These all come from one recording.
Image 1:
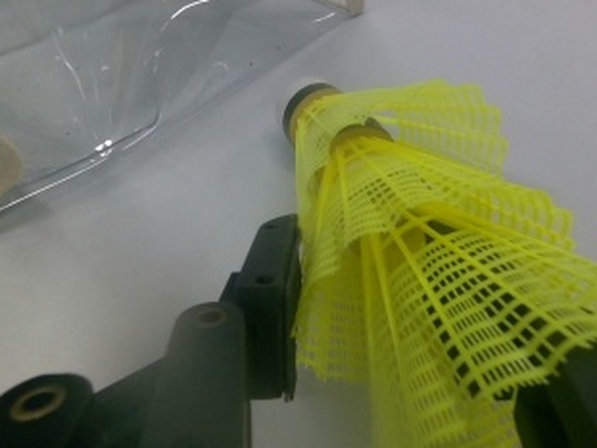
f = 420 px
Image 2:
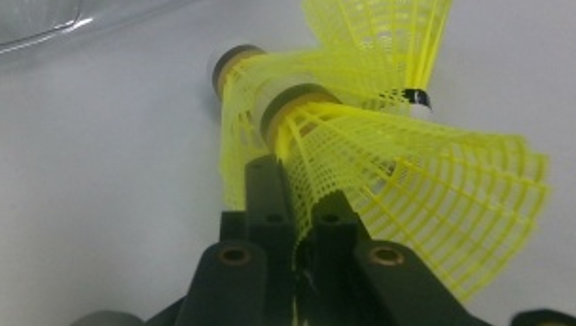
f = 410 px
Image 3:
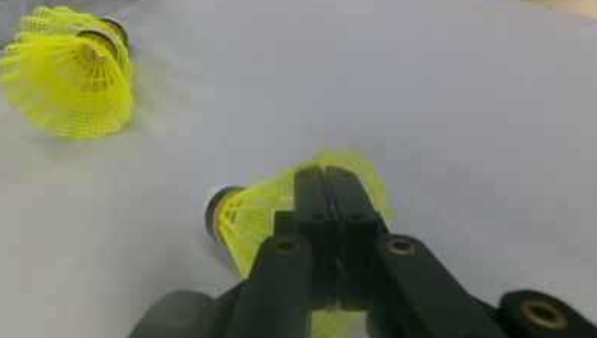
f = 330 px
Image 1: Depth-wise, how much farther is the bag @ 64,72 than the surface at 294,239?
12.0 cm
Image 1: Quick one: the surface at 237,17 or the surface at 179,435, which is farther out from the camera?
the surface at 237,17
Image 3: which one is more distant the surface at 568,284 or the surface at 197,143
the surface at 197,143
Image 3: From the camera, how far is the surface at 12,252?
15.7 cm
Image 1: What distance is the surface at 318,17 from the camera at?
22.4 cm
